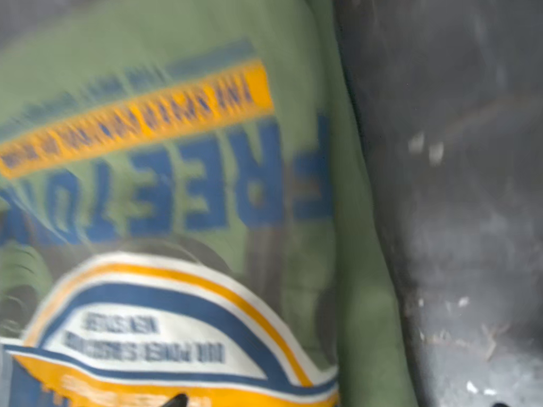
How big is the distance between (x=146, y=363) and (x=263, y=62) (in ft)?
0.32

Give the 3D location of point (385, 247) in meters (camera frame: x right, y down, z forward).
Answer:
(0.041, 0.015, 0.122)

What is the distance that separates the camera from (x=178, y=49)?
120mm

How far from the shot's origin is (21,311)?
17.1cm

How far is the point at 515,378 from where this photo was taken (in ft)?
0.32

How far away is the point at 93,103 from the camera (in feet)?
0.45

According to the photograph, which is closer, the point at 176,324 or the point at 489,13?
the point at 489,13

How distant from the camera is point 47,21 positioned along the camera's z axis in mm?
246

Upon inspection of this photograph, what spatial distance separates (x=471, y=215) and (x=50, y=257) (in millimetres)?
156

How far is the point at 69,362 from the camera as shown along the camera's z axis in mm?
148

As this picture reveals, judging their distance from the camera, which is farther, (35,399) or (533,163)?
(35,399)

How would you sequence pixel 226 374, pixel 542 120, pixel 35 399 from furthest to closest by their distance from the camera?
pixel 35 399 → pixel 226 374 → pixel 542 120

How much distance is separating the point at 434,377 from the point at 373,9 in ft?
0.40

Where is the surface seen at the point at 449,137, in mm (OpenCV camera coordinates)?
(57, -20, 106)

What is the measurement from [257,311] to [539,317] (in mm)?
85

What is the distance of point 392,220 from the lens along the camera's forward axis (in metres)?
0.12

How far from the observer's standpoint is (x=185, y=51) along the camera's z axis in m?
0.12

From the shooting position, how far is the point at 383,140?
11.9 cm

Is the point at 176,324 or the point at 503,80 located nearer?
the point at 503,80

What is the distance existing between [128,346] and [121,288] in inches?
0.72

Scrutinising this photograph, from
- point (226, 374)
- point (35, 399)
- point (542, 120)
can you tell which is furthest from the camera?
point (35, 399)

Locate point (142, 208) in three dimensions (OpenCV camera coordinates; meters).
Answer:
(-0.041, 0.002, 0.131)

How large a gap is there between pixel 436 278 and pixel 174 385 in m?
0.09
